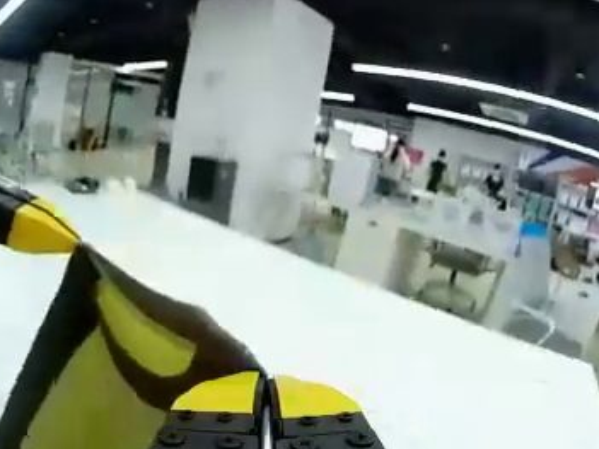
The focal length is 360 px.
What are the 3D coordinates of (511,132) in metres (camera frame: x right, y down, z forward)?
(3.631, -1.524, 5.260)

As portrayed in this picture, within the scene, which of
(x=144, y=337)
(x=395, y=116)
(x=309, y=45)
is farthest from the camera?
(x=395, y=116)

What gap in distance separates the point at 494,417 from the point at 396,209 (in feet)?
7.757

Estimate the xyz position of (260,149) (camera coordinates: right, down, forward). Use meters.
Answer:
(-0.344, -0.666, 3.148)

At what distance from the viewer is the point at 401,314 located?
3.215 feet

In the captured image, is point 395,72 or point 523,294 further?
point 395,72

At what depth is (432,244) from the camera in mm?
3129

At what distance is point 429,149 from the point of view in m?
5.977

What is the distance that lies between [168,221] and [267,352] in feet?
2.911

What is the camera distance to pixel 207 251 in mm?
1167

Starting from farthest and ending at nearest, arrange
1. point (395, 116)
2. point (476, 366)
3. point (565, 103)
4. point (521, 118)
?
point (395, 116) → point (521, 118) → point (565, 103) → point (476, 366)

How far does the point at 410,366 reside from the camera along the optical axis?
28.66 inches

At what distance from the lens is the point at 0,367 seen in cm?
40.7

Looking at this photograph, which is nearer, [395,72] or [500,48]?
[500,48]

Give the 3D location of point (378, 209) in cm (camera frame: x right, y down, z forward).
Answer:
(59.4, -11.4, 269.1)

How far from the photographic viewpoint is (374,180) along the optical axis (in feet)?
9.240

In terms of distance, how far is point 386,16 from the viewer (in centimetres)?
329.4

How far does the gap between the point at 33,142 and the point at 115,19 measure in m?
2.376

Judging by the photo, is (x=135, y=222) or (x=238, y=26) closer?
(x=135, y=222)

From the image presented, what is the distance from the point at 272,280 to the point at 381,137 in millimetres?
4548

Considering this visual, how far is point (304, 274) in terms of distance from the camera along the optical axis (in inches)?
45.74

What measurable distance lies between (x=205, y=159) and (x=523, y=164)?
17.017ft

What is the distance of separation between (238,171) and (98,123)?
3.594 meters
